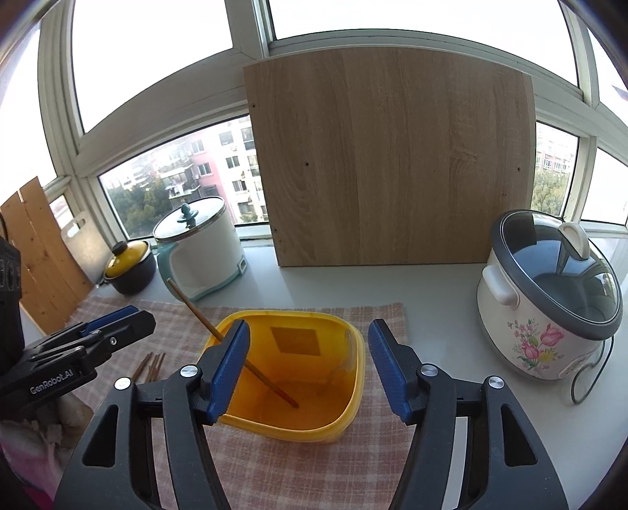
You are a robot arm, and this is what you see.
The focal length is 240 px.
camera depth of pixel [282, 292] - 44.9 centimetres
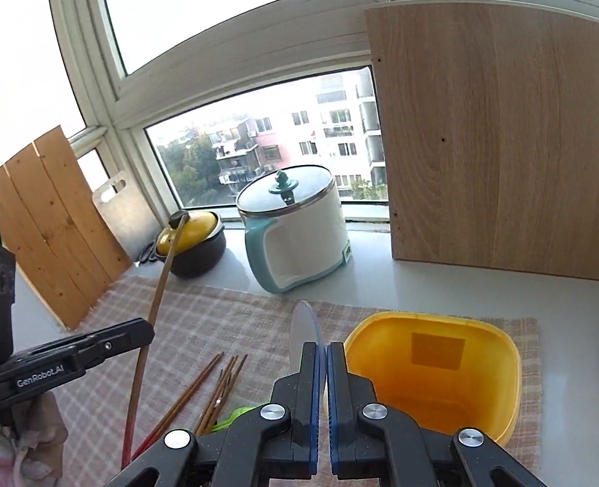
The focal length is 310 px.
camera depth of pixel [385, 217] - 59.6 centimetres
